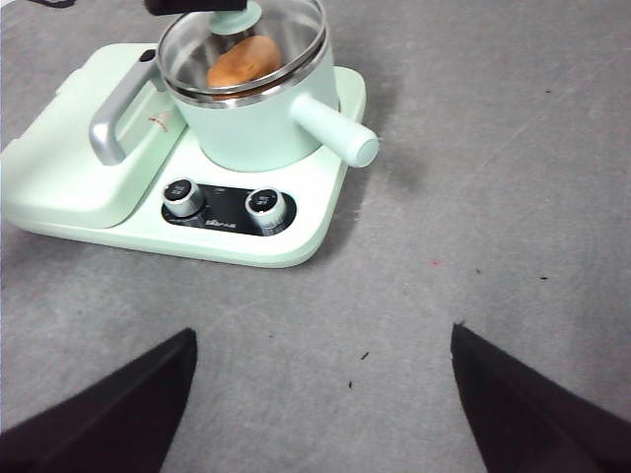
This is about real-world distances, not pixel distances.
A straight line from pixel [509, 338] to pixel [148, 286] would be 0.34m long.
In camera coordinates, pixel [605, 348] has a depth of 0.34m.
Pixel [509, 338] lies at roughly 0.36m from the camera.
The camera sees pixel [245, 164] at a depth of 0.43m.
